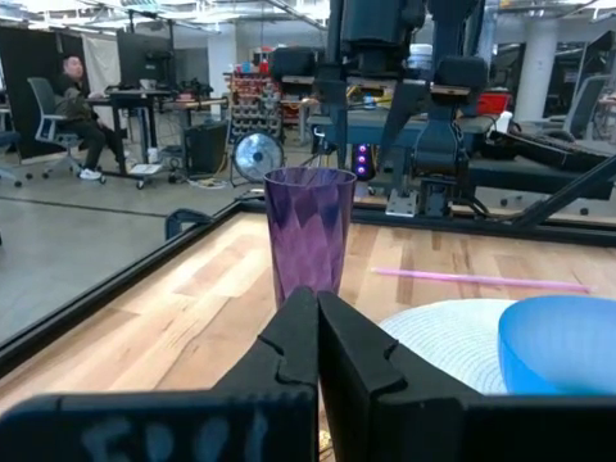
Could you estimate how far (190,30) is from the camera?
12.517 feet

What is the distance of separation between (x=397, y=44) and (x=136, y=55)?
11.991 feet

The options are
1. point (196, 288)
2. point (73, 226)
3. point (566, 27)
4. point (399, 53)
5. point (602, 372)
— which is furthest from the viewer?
point (566, 27)

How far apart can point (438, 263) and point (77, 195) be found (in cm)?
315.3

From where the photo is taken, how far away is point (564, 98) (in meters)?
3.409

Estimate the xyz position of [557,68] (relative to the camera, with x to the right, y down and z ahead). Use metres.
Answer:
(1.982, -1.294, 3.424)

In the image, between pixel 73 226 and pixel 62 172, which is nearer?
pixel 73 226

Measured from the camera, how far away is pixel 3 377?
0.958ft

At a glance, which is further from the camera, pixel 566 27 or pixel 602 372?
pixel 566 27

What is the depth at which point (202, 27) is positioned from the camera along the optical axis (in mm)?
3813

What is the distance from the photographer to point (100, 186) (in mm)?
3157

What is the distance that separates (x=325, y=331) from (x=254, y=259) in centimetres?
36.6

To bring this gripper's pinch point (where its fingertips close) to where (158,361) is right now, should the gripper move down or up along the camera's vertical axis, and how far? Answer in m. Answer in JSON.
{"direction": "down", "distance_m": 0.079}

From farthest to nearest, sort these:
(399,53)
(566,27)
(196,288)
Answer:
(566,27) > (196,288) > (399,53)

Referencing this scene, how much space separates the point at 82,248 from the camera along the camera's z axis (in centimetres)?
222.5

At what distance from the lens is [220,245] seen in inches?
18.70

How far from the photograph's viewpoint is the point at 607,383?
288 millimetres

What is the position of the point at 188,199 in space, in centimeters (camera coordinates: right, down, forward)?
(-84.8, -22.1, 288.1)

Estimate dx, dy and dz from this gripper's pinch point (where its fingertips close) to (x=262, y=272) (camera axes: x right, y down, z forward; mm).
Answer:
(-50, 22, 312)

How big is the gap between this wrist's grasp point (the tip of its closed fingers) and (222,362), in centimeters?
22.4

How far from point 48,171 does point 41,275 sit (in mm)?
1865

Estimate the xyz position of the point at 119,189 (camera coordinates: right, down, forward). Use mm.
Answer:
(-1444, -320, 3095)

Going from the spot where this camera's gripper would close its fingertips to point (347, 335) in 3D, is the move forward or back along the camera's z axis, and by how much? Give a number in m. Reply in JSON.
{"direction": "back", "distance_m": 0.031}

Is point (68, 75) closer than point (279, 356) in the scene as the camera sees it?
No

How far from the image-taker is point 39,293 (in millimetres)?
1833

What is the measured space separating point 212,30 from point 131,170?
1529mm

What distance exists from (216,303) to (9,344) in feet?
0.551
